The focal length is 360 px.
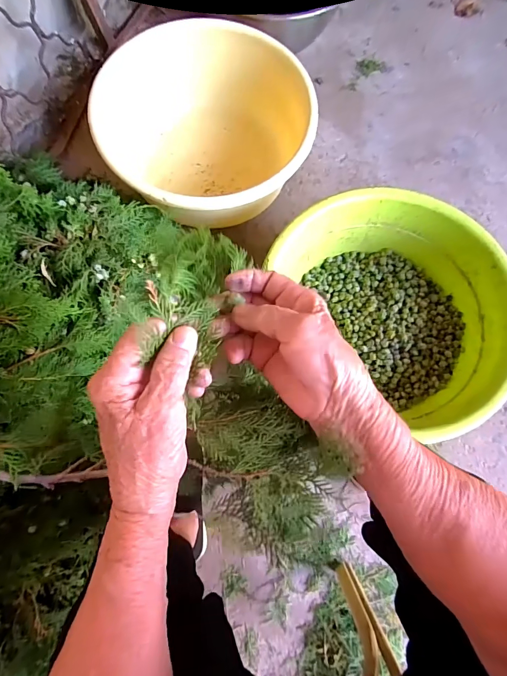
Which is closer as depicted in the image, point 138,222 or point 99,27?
point 138,222

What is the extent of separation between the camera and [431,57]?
966 mm

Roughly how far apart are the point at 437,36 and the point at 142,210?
0.99 meters

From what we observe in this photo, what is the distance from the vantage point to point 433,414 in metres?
0.60

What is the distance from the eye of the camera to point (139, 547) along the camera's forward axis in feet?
0.71

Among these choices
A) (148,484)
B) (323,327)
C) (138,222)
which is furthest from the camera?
(138,222)

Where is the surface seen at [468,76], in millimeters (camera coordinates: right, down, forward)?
(571, -693, 947)

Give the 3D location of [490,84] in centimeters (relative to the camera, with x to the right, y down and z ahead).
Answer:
(62.4, -66.8, 94.1)

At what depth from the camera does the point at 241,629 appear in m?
0.62

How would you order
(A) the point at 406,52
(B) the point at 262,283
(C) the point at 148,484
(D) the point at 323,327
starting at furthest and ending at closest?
(A) the point at 406,52, (B) the point at 262,283, (D) the point at 323,327, (C) the point at 148,484

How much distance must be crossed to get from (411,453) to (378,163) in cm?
84.6

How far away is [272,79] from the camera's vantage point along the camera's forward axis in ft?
2.63

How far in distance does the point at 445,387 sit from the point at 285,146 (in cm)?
64.3

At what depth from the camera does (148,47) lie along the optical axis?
0.75 metres

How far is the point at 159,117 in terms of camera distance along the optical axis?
83.2 centimetres

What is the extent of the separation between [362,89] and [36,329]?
95.7cm

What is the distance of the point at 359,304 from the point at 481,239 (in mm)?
236

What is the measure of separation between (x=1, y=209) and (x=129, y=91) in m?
0.40

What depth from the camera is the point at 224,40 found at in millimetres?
770

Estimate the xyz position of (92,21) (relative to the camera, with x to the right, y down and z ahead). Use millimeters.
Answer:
(-368, -724, 815)

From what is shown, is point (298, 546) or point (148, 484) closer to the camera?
point (148, 484)

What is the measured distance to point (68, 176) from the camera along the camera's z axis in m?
0.81

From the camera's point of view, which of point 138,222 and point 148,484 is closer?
point 148,484
